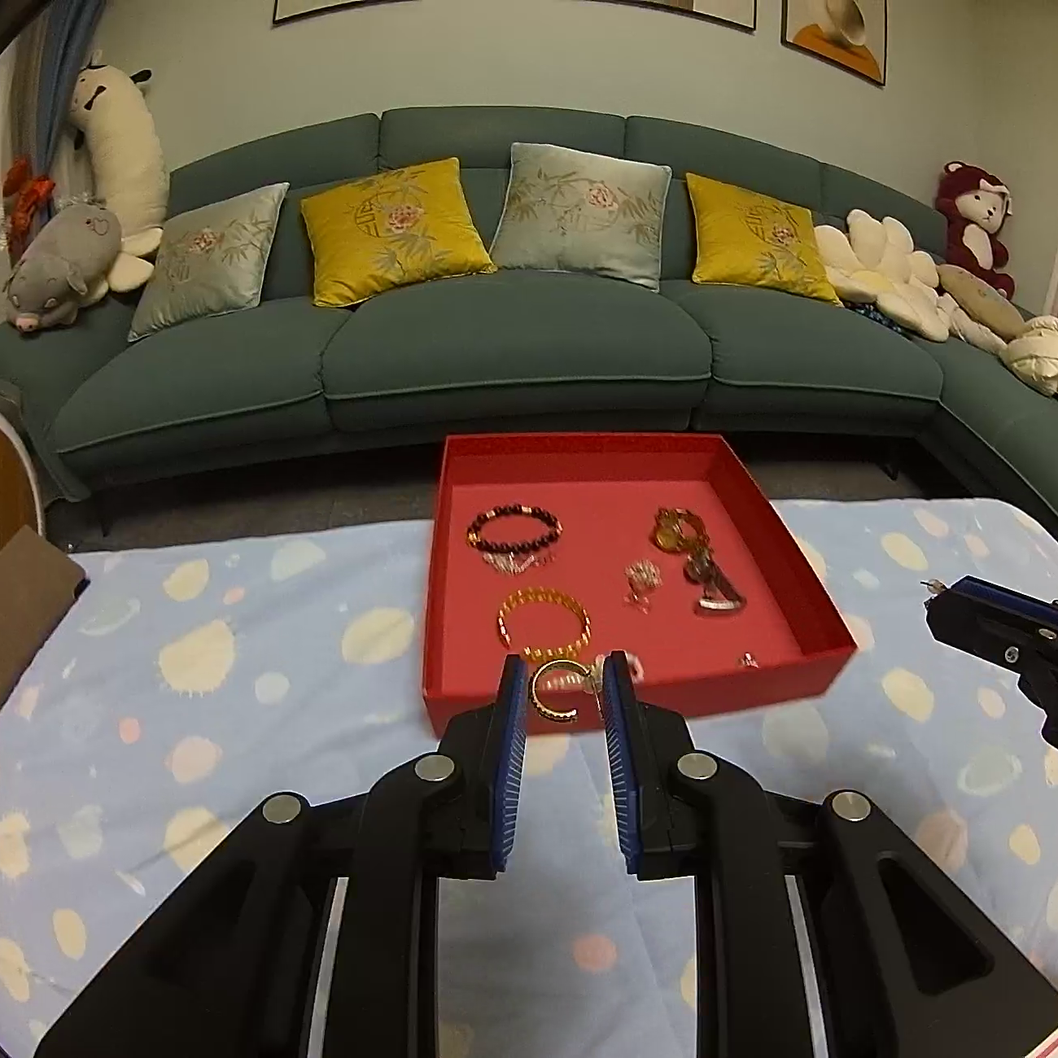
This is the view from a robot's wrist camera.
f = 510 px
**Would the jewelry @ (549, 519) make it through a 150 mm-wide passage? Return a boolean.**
True

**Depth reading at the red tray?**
442 mm

